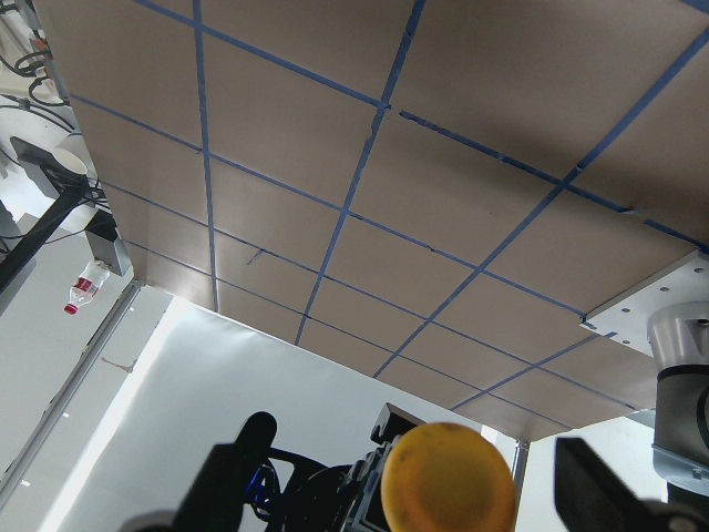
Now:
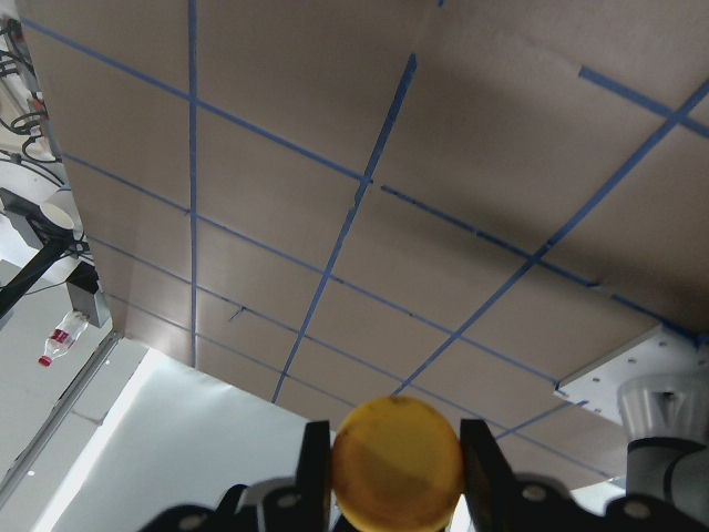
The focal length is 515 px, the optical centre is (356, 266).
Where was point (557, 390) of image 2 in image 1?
[584, 323]
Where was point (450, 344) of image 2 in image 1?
[473, 279]
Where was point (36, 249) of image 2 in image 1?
[52, 199]
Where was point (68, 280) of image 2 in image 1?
[86, 229]
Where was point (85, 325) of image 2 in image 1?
[107, 273]
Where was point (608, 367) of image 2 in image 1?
[639, 296]
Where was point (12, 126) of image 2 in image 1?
[17, 68]
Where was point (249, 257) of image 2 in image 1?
[265, 196]
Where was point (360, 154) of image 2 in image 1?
[377, 77]
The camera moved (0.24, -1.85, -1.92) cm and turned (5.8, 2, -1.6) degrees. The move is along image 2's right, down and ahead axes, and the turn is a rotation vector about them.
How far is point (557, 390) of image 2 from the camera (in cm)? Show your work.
In image 1: (584, 323)
Lens distortion: small
Corrected for the turn = (584, 323) rotated by (-5.8, -2, 1.6) degrees = (564, 381)
Shift in y = 381 - 390 = -9 px, too small to triangulate
Depth ~ 87.5 cm
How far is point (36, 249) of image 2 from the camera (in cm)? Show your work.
In image 1: (52, 199)
Lens distortion: small
Corrected for the turn = (52, 199) rotated by (-5.8, -2, 1.6) degrees = (31, 242)
Shift in y = 242 - 249 = -7 px, too small to triangulate
Depth ~ 130.4 cm
